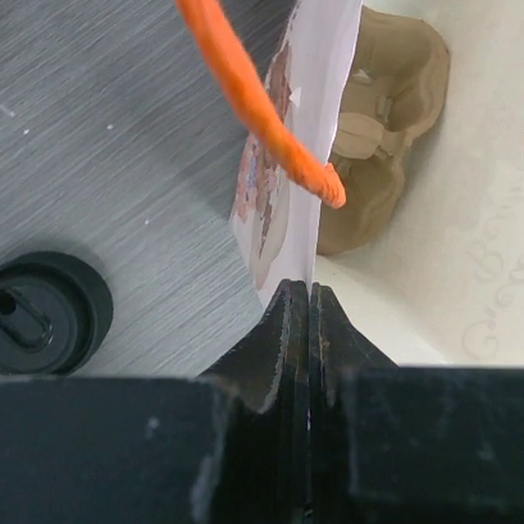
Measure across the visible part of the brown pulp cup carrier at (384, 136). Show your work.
Real size ≈ 15.7 cm
Edge pixels: (360, 244), (411, 18)
Size in the image = √((411 − 360)² + (244 − 18)²) = 232 px
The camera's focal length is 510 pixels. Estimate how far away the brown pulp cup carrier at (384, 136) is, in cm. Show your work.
Depth = focal length × real size ÷ size in the image = 510 × 15.7 ÷ 232 = 34.5 cm
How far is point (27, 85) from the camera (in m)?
0.342
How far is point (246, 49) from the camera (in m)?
0.365
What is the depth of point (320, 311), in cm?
11.4
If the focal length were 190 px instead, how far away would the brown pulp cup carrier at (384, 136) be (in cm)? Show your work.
Depth = focal length × real size ÷ size in the image = 190 × 15.7 ÷ 232 = 12.9 cm
